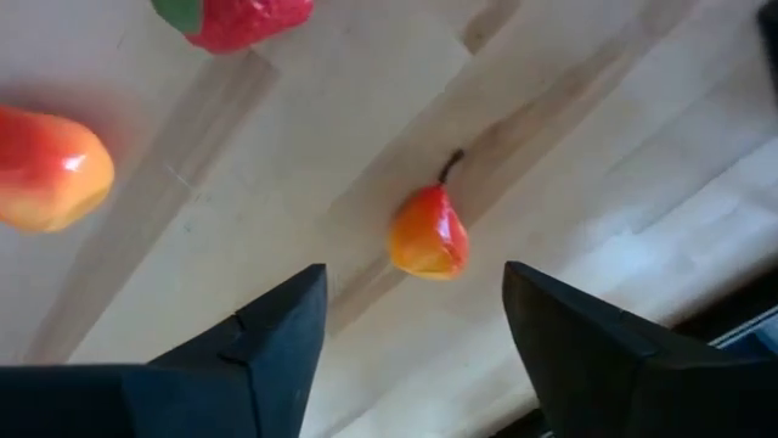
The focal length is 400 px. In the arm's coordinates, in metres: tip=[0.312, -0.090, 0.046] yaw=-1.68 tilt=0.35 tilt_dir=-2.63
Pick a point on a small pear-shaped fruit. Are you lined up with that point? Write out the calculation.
Small pear-shaped fruit: pixel (428, 234)
Going straight down, the gripper lands at: (382, 178)
Error right in the picture ~ 0.013 m
Error up in the picture ~ -0.015 m
Picture right, in the arm's axes = (cos(yaw), sin(yaw)) = (cos(-1.68), sin(-1.68)) = (-0.109, -0.994)
Picture up, in the arm's axes = (-sin(yaw), cos(yaw)) = (0.994, -0.109)
Move = error right * picture right + error up * picture up = 0.013 * (-0.109, -0.994) + (-0.015) * (0.994, -0.109) = (-0.016, -0.011) m
New position = tip + move = (0.312, -0.090) + (-0.016, -0.011) = (0.296, -0.101) m
Length of the move = sqrt((-0.016)**2 + (-0.011)**2) = 0.019 m
Lined up (within 0.02 m)? 0.019 < 0.02, so yes
